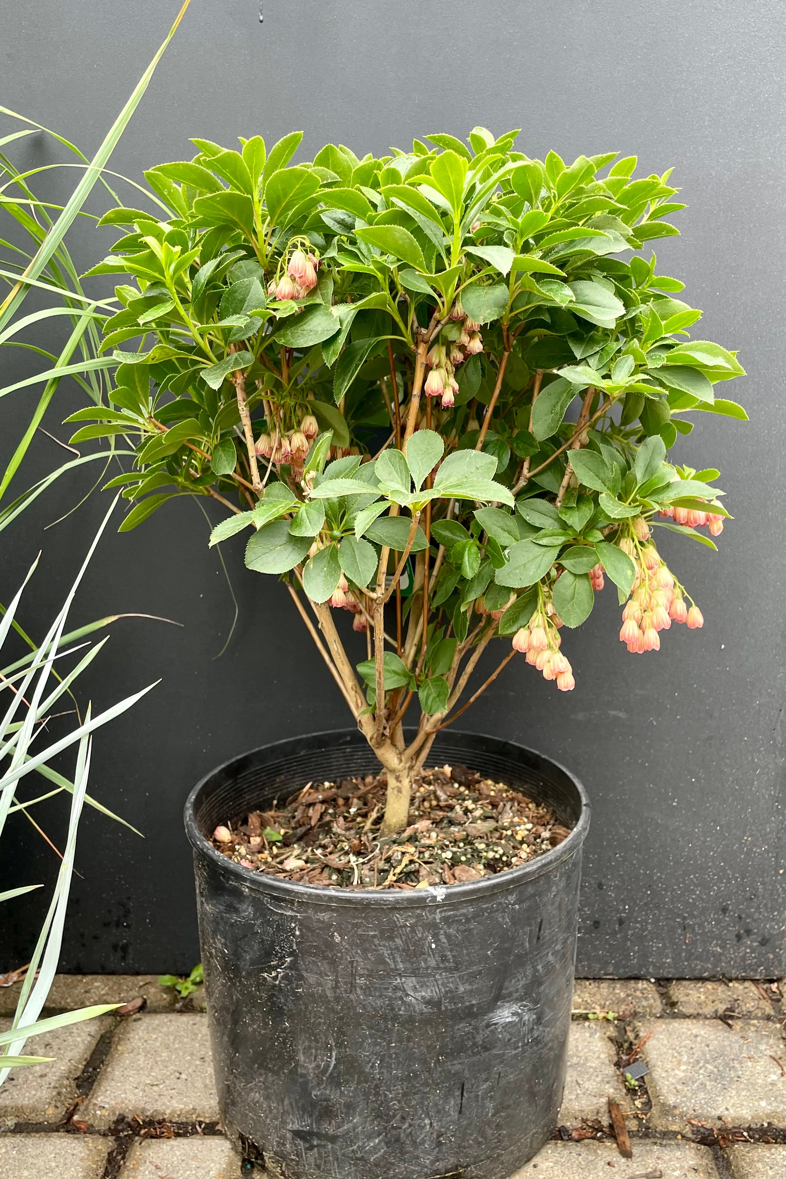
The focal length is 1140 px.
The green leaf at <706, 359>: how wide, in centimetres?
2.1
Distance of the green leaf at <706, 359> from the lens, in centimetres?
76.1
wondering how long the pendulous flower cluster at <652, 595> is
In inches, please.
3.8
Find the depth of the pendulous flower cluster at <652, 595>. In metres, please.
0.814
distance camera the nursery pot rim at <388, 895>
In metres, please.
0.826
